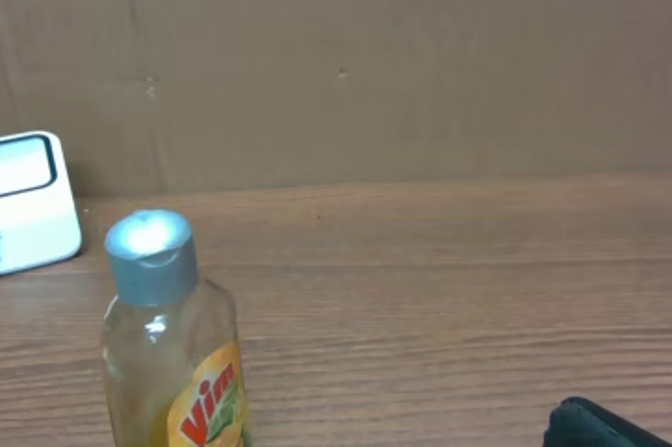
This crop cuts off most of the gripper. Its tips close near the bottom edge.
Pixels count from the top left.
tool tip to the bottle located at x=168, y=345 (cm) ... 13.3
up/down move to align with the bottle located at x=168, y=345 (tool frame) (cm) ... 6.8 down
